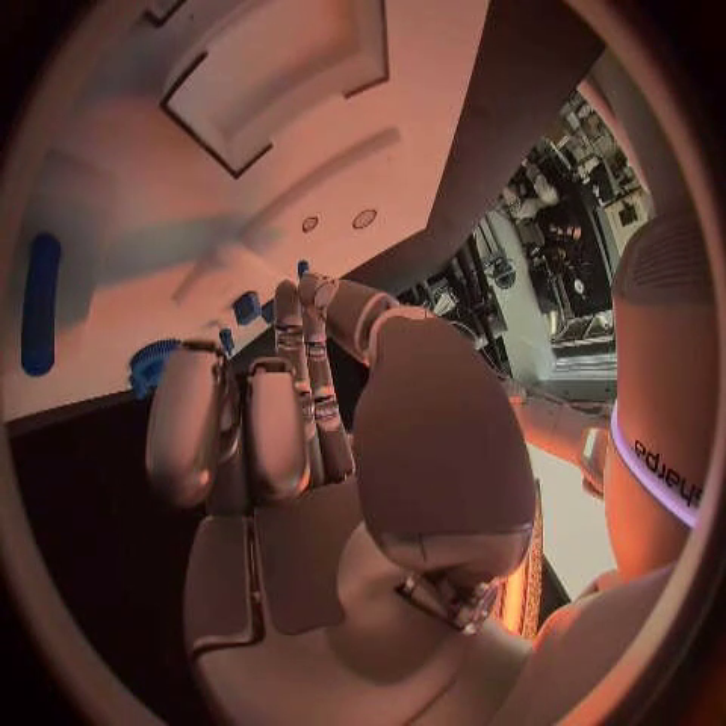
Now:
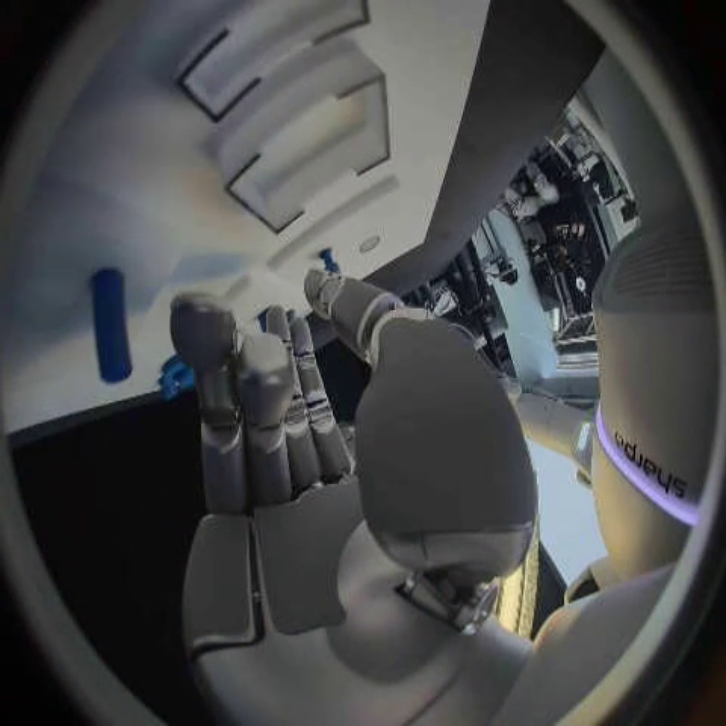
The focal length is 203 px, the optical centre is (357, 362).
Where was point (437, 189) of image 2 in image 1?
[444, 159]
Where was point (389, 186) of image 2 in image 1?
[389, 138]
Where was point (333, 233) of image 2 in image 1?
[319, 197]
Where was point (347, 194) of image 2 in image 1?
[335, 144]
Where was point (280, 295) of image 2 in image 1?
[257, 279]
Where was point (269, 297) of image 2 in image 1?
[244, 280]
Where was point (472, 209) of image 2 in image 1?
[478, 195]
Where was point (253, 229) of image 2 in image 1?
[214, 183]
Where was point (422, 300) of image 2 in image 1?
[420, 299]
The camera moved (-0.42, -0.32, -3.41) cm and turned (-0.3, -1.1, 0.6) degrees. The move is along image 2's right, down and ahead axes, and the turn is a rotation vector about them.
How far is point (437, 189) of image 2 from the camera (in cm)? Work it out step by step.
Match in image 1: (444, 159)
Lens distortion: too large to triangulate
Depth ≈ 16.0 cm
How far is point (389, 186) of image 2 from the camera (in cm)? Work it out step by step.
Match in image 1: (389, 138)
Lens distortion: too large to triangulate
Depth ≈ 12.8 cm
